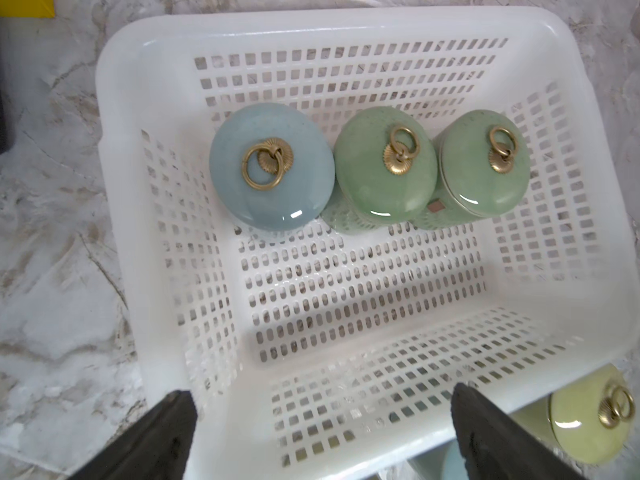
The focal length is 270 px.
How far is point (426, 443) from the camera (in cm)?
16.0
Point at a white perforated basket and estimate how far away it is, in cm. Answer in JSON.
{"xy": [321, 335], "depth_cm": 25.5}
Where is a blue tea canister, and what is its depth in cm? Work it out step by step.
Position in the image: (273, 174)
Edges: (219, 196), (324, 138)
Span in pixels = √((324 − 219)² + (196 − 138)²) = 120 px
Real span ≈ 7.5 cm
Distance = focal length × real span ÷ span in pixels = 270 × 7.5 ÷ 120 = 16.9 cm
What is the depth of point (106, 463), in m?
0.062
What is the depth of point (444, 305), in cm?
28.5
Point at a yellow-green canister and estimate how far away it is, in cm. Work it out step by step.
Position in the image: (385, 157)
Edges: (335, 164), (435, 183)
Span in pixels = √((435 − 335)² + (183 − 164)²) = 102 px
Real span ≈ 7.3 cm
Distance = focal length × real span ÷ span in pixels = 270 × 7.3 ÷ 102 = 19.3 cm
